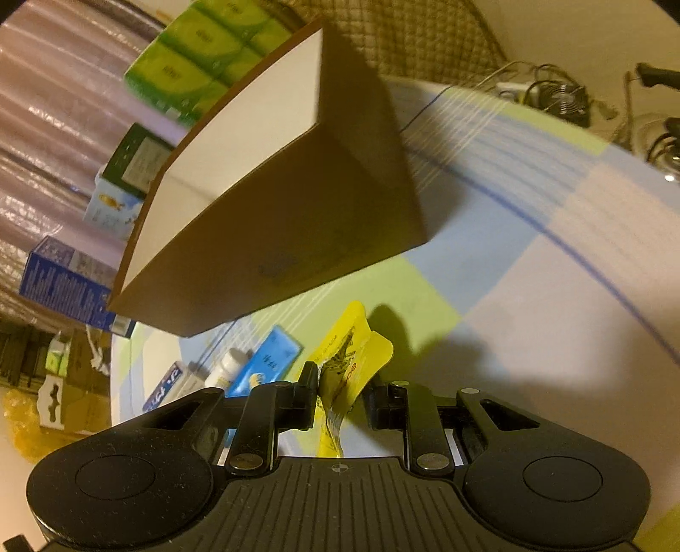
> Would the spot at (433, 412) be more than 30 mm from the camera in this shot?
yep
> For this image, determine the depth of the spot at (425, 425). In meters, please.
The camera is 0.071 m from the spot at (425, 425).
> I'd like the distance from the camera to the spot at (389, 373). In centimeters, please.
It's roughly 19.7 cm from the lens.
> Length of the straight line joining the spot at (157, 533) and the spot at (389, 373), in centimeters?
Somewhere around 17.6 cm.
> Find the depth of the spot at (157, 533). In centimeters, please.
3.3 cm.
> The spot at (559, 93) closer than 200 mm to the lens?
nope
